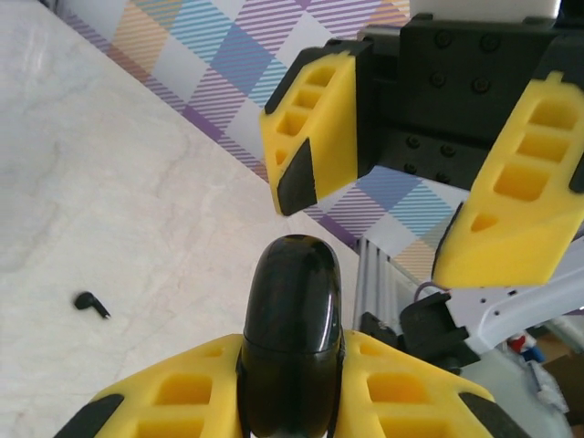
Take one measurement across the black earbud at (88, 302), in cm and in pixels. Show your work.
Physical size ≈ 2.6 cm
Opposite edges: (75, 298), (104, 307)
Apparent size = √((104 − 75)² + (307 − 298)²) = 30 px
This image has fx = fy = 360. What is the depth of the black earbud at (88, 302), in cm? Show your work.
Depth = focal length × physical size / apparent size = 360 × 2.6 / 30 = 31.2 cm
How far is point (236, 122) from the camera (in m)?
0.69
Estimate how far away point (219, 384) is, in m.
0.06
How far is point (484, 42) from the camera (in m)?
0.12
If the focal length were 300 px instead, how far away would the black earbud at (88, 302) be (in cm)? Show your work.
Depth = focal length × physical size / apparent size = 300 × 2.6 / 30 = 26.0 cm
